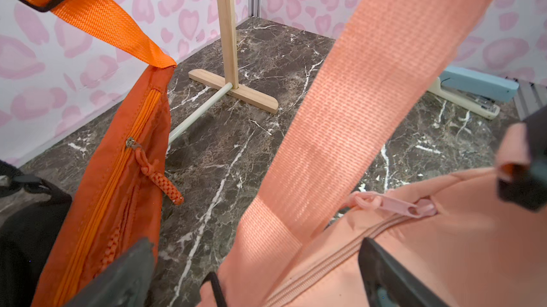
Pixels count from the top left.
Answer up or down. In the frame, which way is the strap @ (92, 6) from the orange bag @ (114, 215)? up
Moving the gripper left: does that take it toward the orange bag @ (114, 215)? yes
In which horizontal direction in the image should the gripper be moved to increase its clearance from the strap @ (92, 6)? right
